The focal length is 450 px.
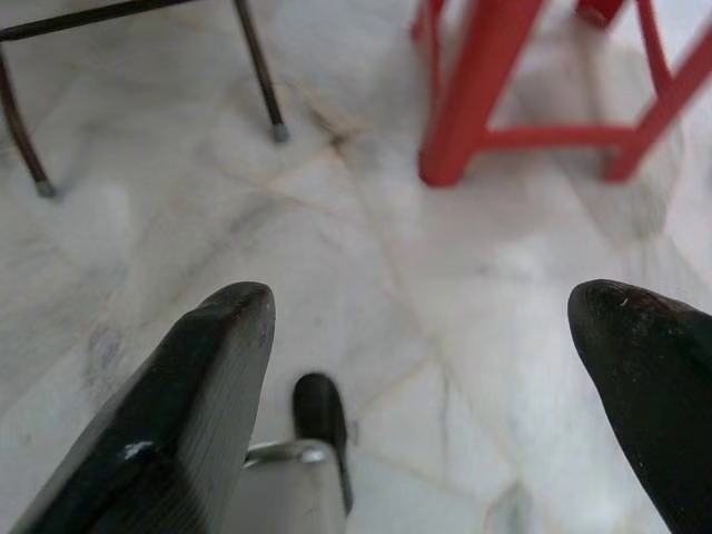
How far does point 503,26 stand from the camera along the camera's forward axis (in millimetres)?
458

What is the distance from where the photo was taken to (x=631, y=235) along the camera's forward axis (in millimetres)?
725

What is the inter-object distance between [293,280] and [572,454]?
1.512 ft

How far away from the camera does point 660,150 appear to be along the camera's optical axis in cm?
76.8

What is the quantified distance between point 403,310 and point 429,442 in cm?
18.6

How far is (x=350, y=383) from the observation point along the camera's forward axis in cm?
65.0

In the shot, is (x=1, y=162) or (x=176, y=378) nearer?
(x=176, y=378)

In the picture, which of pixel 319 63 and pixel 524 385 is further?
pixel 319 63

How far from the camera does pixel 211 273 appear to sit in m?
0.700

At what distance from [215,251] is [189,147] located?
0.709 feet

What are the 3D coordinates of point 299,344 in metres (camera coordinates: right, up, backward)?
(-0.084, -0.117, -0.667)

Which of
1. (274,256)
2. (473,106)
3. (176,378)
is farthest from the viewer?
(274,256)

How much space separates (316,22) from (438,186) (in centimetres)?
40.3

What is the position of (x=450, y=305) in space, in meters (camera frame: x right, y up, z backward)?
(0.138, -0.060, -0.673)

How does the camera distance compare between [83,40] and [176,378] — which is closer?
[176,378]

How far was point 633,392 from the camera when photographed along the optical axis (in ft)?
0.260

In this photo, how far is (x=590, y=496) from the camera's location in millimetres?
601

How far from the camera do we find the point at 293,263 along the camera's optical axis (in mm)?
699

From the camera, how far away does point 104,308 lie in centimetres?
68.9

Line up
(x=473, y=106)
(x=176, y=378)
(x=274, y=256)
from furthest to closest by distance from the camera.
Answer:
(x=274, y=256), (x=473, y=106), (x=176, y=378)

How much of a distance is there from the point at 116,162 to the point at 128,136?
2.18 inches

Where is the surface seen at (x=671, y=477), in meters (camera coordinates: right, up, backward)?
(0.050, -0.034, -0.072)

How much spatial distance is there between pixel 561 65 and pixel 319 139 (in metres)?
0.471
